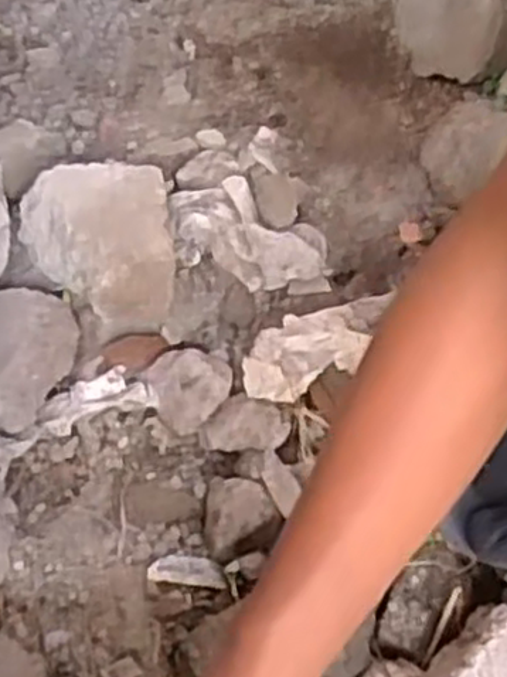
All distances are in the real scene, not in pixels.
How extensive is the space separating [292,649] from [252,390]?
0.795 ft

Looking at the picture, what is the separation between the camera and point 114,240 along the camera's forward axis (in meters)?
0.600

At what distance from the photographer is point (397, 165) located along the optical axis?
0.710 metres

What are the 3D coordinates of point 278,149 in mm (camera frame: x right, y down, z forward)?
(20, -148, 712)

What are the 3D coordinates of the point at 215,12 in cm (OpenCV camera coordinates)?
(-3.2, -28.4, 79.2)

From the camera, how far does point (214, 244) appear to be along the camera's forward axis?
2.184 ft

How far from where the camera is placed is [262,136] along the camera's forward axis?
71.7cm

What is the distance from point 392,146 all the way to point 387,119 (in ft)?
0.094

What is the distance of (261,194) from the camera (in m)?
0.683

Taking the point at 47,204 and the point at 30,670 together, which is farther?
the point at 47,204

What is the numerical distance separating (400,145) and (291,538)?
397 millimetres

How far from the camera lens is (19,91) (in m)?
0.760

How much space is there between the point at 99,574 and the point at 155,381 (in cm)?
13.6

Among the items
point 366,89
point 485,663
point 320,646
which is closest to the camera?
point 320,646

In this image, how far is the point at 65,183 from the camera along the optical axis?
2.115 ft

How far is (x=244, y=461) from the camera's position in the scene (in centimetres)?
62.9

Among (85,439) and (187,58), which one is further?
(187,58)

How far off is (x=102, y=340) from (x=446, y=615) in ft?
0.974

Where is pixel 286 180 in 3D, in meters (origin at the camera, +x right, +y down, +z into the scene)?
(0.026, -0.121, 0.696)

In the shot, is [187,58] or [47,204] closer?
[47,204]

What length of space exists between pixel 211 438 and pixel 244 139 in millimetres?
234

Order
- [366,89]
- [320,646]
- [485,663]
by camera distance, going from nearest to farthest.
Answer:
[320,646], [485,663], [366,89]

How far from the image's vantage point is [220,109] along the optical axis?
74.4 centimetres
